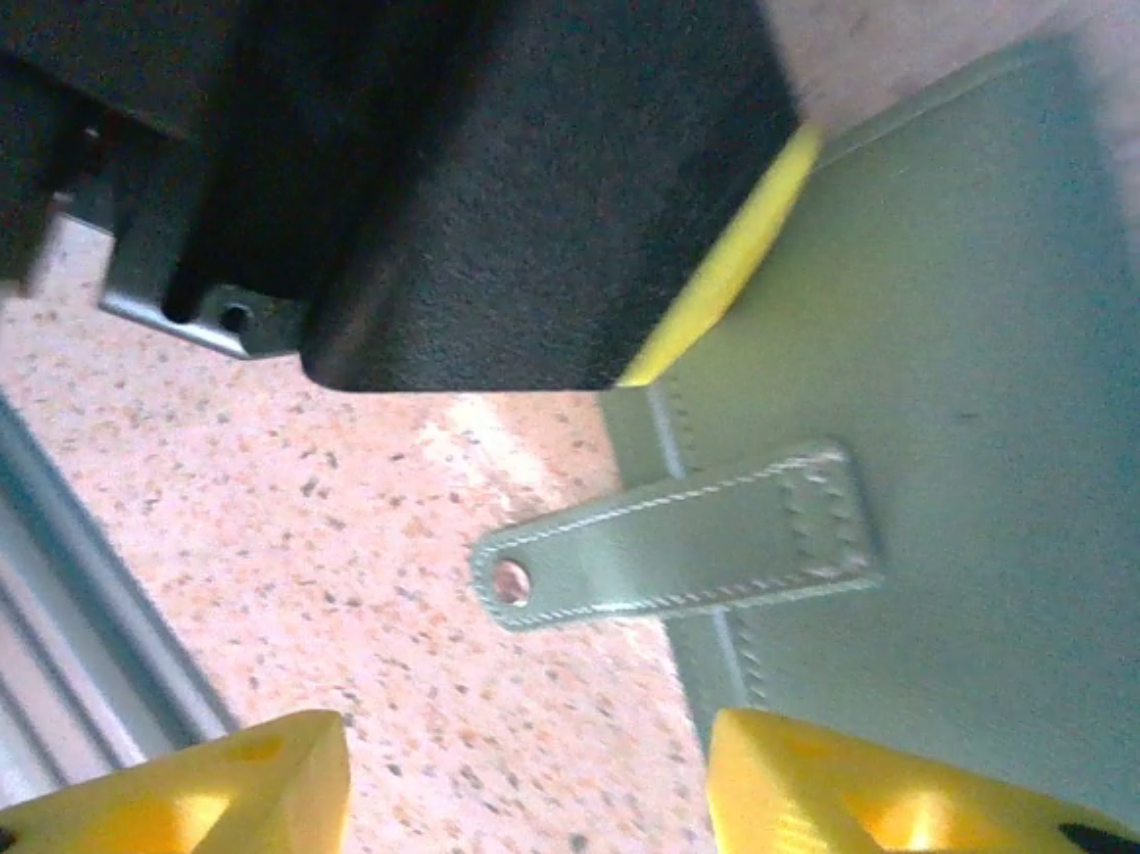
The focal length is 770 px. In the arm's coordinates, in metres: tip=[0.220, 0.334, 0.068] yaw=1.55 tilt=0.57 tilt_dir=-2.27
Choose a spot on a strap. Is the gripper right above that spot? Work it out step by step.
Strap: at (768, 531)
Where the gripper would land: (663, 614)
Offset right in the picture ~ 0.019 m
Offset up in the picture ~ 0.017 m
Picture right, in the arm's axes = (cos(yaw), sin(yaw)) = (cos(1.55), sin(1.55)) = (0.021, 1.000)
Picture up, in the arm's axes = (-sin(yaw), cos(yaw)) = (-1.000, 0.021)
Move = offset right * picture right + offset up * picture up = 0.019 * (0.021, 1.000) + 0.017 * (-1.000, 0.021) = (-0.017, 0.019) m
Goal = tip + move = (0.220, 0.334) + (-0.017, 0.019) = (0.203, 0.353) m
Length of the move = sqrt((-0.017)**2 + 0.019**2) = 0.025 m
Lined up (within 0.02 m)? 0.025 >= 0.02, so no
